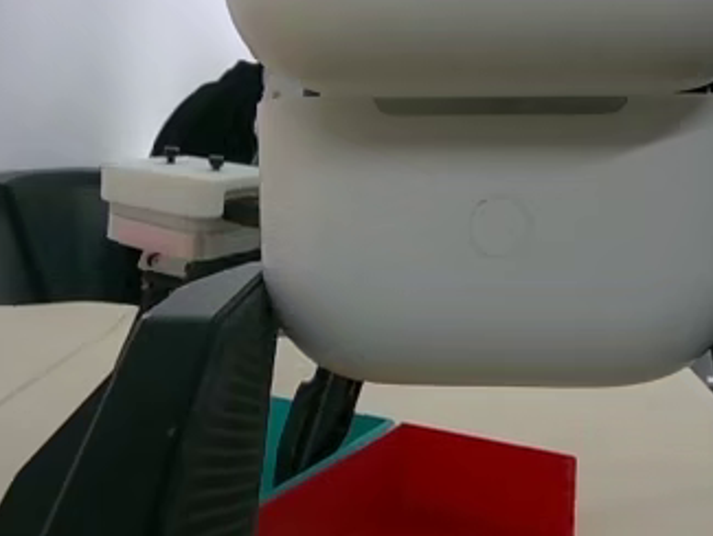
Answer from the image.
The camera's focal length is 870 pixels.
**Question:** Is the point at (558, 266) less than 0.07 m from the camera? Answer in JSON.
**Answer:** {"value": false}

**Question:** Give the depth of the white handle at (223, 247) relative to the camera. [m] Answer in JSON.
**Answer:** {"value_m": null}

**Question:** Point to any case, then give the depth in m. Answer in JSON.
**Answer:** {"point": [501, 126], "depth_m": 0.085}

